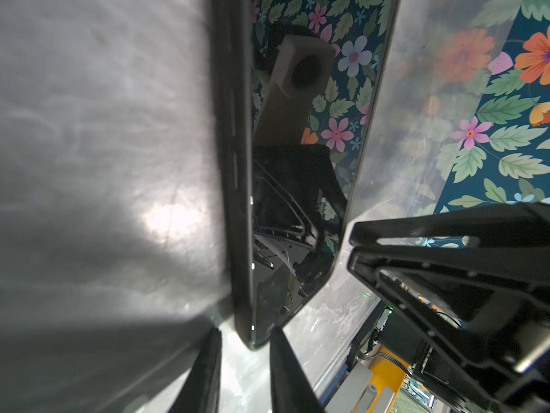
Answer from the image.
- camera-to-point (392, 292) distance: 12.5 cm
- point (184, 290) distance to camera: 7.0 cm
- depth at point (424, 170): 31.1 cm
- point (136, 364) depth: 6.5 cm
